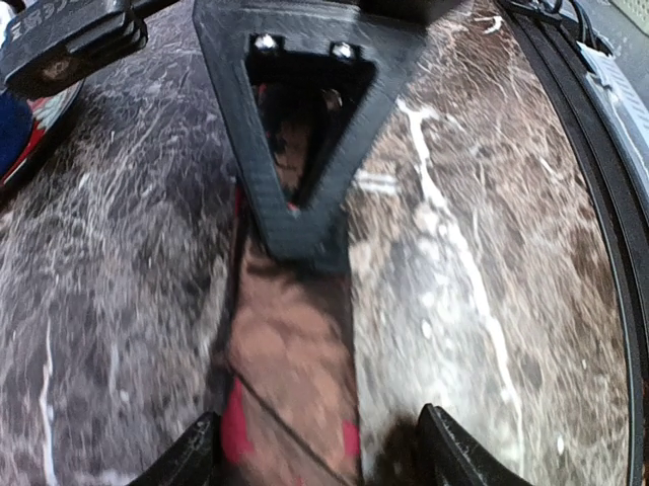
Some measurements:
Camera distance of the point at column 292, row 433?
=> About 7.3 centimeters.
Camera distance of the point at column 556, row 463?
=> About 8.7 centimeters.
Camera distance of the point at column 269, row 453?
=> About 7.1 centimeters.
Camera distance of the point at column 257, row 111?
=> About 8.7 centimeters.
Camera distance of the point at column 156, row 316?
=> About 11.3 centimeters.
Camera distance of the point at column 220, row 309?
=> About 11.5 centimeters.
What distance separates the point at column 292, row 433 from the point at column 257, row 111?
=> About 8.2 centimeters.
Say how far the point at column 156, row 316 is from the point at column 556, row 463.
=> About 15.5 centimeters.
